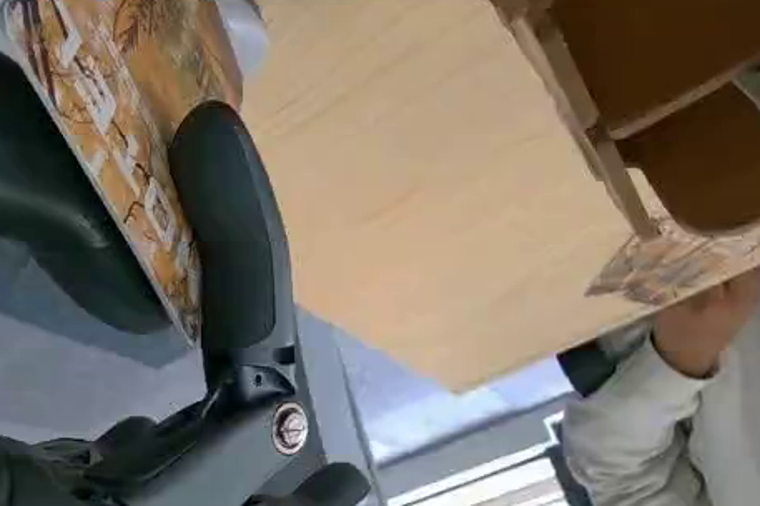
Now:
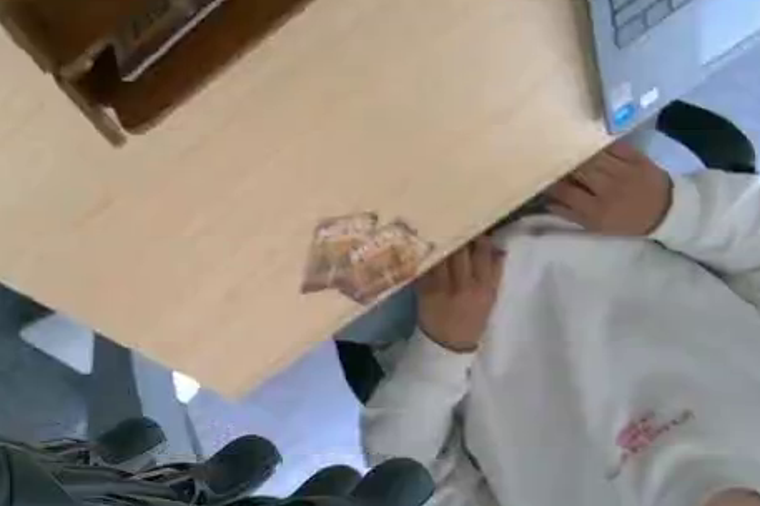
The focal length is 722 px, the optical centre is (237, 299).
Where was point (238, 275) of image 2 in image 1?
[526, 273]
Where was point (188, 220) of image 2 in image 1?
[500, 215]
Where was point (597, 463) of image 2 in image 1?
out of view
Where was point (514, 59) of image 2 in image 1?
out of view
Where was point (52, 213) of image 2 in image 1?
[345, 202]
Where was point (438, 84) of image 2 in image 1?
out of view
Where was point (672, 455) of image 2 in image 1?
out of view
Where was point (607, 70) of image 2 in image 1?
out of view
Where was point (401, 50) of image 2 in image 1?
out of view
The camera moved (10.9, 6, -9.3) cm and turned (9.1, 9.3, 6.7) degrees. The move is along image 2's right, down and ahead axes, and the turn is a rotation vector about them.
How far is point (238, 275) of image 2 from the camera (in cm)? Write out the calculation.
In image 1: (526, 273)
Lens distortion: small
Corrected for the turn = (526, 273) rotated by (-9.1, -9.3, -6.7) degrees = (400, 361)
Disparity in x = 400 − 238 = 162 px
Pixels from centre = 400 − 237 = 163 px
Depth = (focal length × move right − pixels from centre × move ahead) / disparity = (722 × 10.9 − 163 × (-9.3)) / 162 = (7869.8 − (-1515.9)) / 162 = 9385.7 / 162 = 57.9 cm
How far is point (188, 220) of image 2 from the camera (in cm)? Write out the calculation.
In image 1: (500, 215)
Lens distortion: small
Corrected for the turn = (500, 215) rotated by (-9.1, -9.3, -6.7) degrees = (368, 309)
Disparity in x = 368 − 188 = 180 px
Pixels from centre = 368 − 237 = 131 px
Depth = (focal length × move right − pixels from centre × move ahead) / disparity = (722 × 10.9 − 131 × (-9.3)) / 180 = (7869.8 − (-1218.3)) / 180 = 9088.1 / 180 = 50.5 cm
